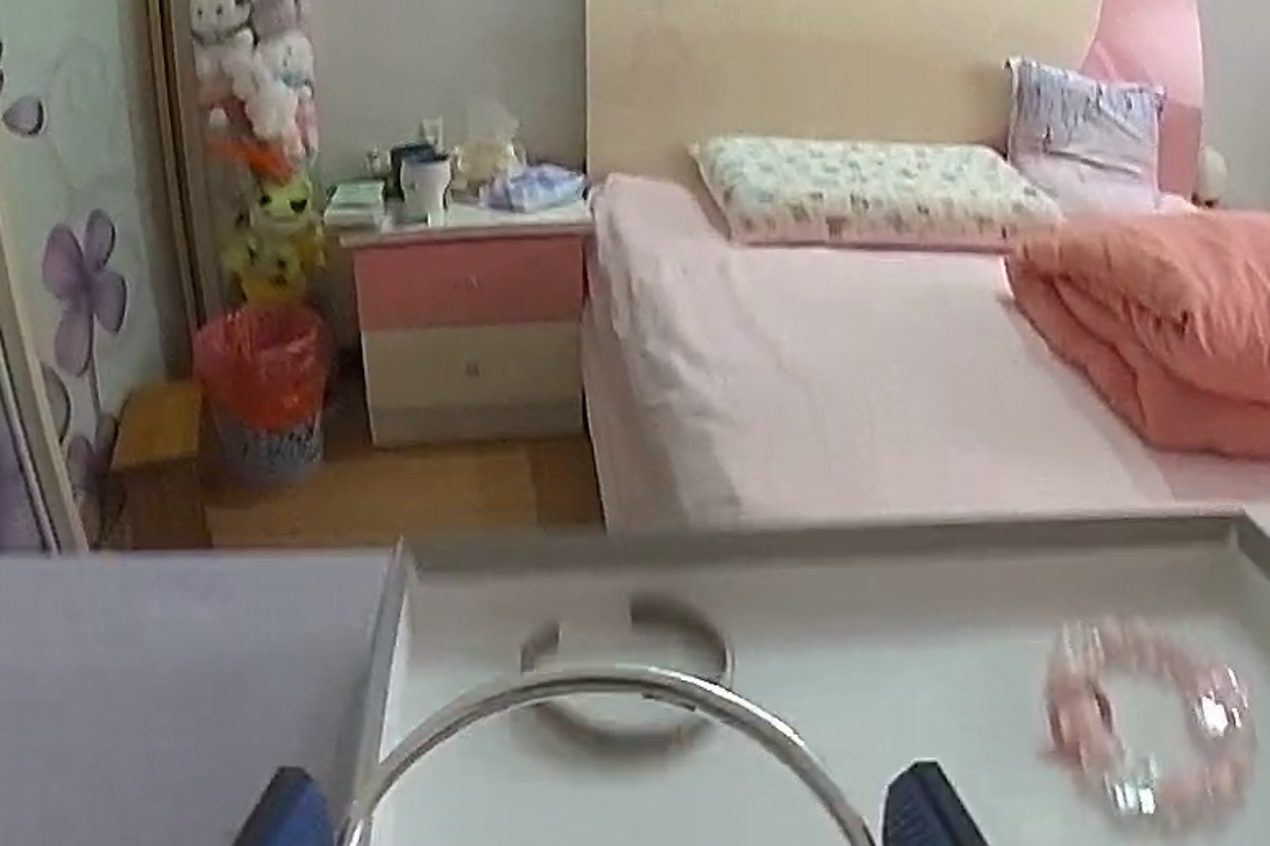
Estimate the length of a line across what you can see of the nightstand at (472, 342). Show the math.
Physical size ≈ 46.7 cm
Edge pixels: (463, 205), (479, 439)
Size in the image = √((479 - 463)² + (439 - 205)²) = 235 px
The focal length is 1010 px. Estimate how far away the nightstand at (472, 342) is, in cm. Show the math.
Distance from the camera = focal length · physical size / size in the image = 1010 · 46.7 / 235 = 200.7 cm
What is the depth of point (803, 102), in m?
1.982
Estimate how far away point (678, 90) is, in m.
1.951
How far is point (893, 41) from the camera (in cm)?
192.9
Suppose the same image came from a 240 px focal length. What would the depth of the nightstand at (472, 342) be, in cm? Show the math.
Distance from the camera = focal length · physical size / size in the image = 240 · 46.7 / 235 = 47.7 cm
